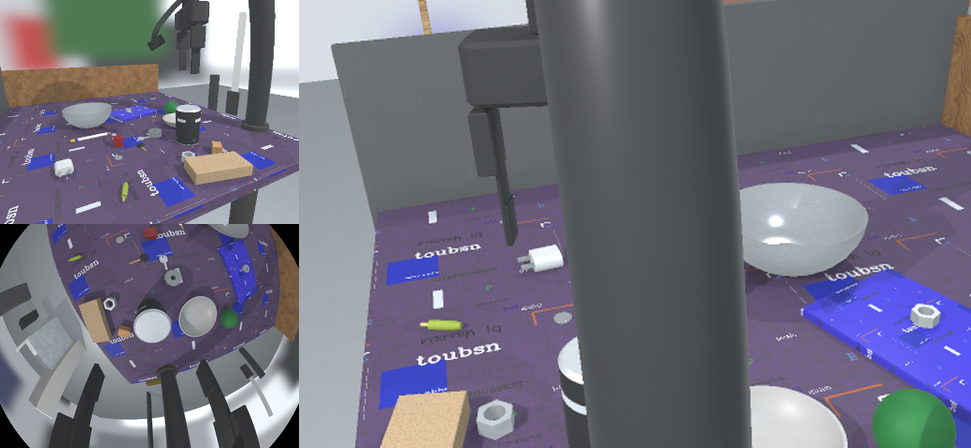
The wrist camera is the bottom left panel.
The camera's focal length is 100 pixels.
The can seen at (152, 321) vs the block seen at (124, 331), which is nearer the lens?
can
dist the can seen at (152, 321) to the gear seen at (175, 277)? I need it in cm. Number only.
14
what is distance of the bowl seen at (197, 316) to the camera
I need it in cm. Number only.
29
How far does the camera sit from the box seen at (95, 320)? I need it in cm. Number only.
27
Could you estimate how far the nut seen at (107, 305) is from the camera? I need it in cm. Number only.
26
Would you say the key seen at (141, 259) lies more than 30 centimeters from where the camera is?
No.
